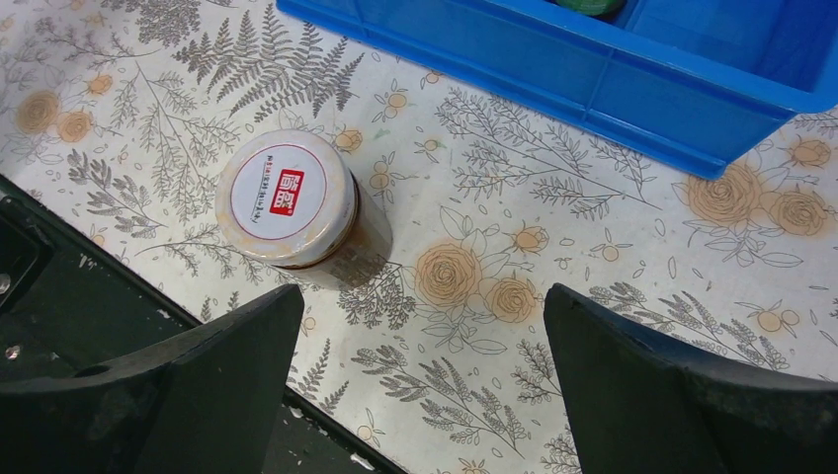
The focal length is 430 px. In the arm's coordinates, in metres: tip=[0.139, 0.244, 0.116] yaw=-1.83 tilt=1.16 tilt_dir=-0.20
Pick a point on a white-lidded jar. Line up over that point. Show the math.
White-lidded jar: pixel (300, 219)
Going straight down, the gripper lands at: (450, 322)
Offset right in the image: about -0.053 m
Offset up in the image: about 0.036 m
Image right, in the arm's axes = (cos(yaw), sin(yaw)) = (cos(-1.83), sin(-1.83)) = (-0.256, -0.967)
Image up, in the arm's axes = (-sin(yaw), cos(yaw)) = (0.967, -0.256)
Move = offset right * image right + offset up * image up = -0.053 * (-0.256, -0.967) + 0.036 * (0.967, -0.256) = (0.048, 0.042) m
New position = tip + move = (0.139, 0.244) + (0.048, 0.042) = (0.187, 0.286) m
Length of the move = sqrt(0.048^2 + 0.042^2) = 0.064 m
Lined up before moving (within 0.02 m)? 0.064 >= 0.02, so no
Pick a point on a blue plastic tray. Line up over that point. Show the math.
Blue plastic tray: pixel (685, 79)
Going straight down, the gripper lands at: (450, 322)
Offset right in the image: about 0.119 m
Offset up in the image: about 0.104 m
Image right, in the arm's axes = (cos(yaw), sin(yaw)) = (cos(-1.83), sin(-1.83)) = (-0.256, -0.967)
Image up, in the arm's axes = (-sin(yaw), cos(yaw)) = (0.967, -0.256)
Move = offset right * image right + offset up * image up = 0.119 * (-0.256, -0.967) + 0.104 * (0.967, -0.256) = (0.070, -0.142) m
New position = tip + move = (0.139, 0.244) + (0.070, -0.142) = (0.209, 0.102) m
Length of the move = sqrt(0.070^2 + (-0.142)^2) = 0.158 m
Lined up before moving (within 0.02 m)? 0.158 >= 0.02, so no
